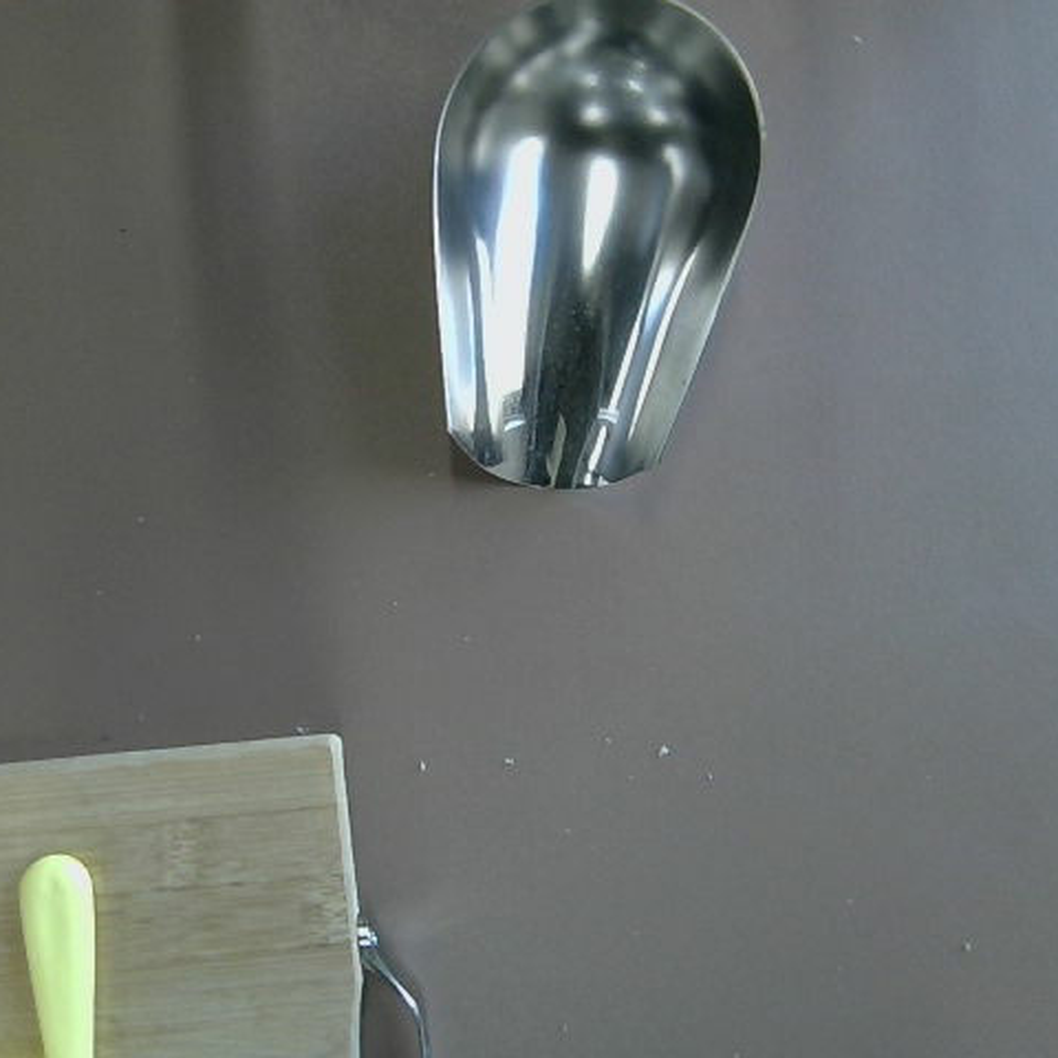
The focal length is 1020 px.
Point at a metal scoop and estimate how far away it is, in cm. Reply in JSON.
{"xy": [598, 148], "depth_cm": 31.7}
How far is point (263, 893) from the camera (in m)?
0.327
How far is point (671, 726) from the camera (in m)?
0.342
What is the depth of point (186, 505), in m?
0.343
